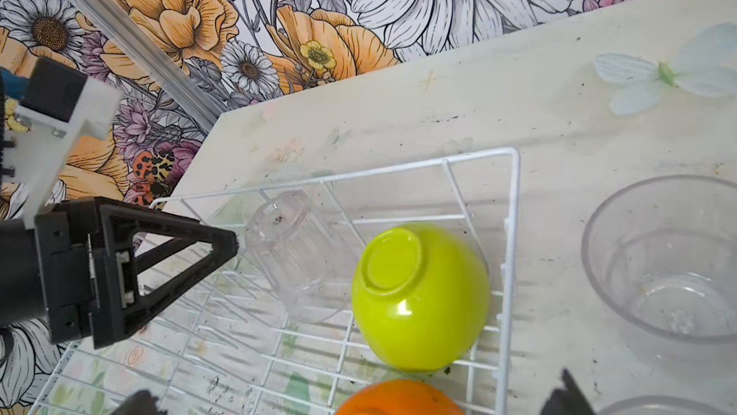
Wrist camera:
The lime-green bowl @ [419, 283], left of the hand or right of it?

right

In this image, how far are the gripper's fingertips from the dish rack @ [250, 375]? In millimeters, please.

355

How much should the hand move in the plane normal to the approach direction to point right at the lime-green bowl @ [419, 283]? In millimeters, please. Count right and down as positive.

51, 86

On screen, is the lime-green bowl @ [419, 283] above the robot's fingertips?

yes

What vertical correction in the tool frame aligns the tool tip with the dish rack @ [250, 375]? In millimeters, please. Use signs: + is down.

259

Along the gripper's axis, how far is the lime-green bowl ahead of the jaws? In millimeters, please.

148

